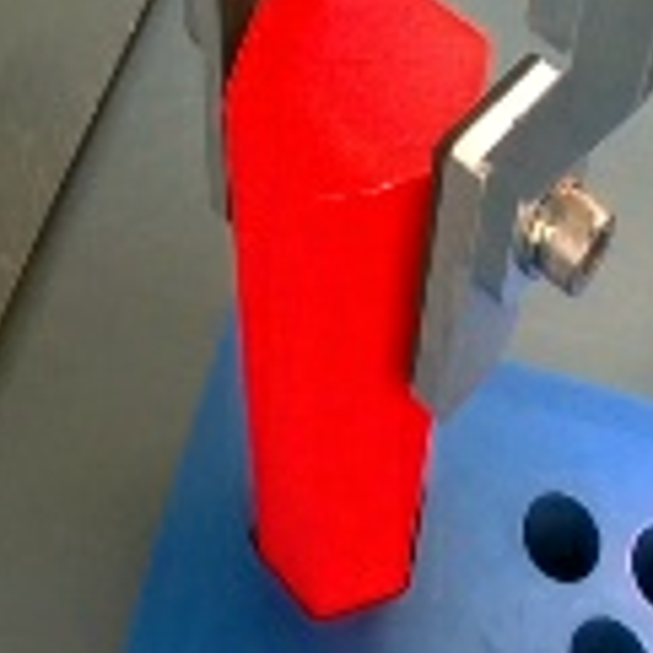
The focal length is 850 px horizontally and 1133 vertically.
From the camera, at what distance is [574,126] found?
0.11 metres

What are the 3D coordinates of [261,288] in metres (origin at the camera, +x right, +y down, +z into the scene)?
(-0.010, -0.004, 0.134)

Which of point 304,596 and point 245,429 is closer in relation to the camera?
point 304,596

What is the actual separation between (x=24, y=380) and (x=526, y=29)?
239 millimetres

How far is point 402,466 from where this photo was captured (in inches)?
6.26

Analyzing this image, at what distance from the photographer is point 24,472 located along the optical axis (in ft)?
0.86

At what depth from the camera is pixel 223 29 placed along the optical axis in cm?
13.5

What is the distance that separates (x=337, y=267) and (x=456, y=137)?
22 mm

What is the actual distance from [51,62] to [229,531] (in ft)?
0.60

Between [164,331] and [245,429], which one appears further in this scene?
[164,331]

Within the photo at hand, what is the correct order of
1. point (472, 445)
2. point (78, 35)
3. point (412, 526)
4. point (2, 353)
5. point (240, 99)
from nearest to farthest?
1. point (240, 99)
2. point (412, 526)
3. point (472, 445)
4. point (2, 353)
5. point (78, 35)

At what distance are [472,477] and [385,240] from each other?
100 mm

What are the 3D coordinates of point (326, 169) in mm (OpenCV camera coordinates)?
(0, -16, 117)

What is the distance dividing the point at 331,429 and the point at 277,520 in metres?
0.04

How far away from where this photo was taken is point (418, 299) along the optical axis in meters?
0.13

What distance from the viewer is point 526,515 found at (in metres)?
0.21

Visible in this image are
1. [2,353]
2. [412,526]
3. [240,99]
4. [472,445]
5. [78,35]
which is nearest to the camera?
[240,99]

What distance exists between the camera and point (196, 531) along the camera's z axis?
0.20 metres

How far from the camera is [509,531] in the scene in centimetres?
20.3

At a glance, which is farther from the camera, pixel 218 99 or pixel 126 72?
pixel 126 72

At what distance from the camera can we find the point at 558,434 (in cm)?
21.7

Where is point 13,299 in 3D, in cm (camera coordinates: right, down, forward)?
(-11.1, -0.7, 29.7)

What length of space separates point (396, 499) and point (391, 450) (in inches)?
0.54
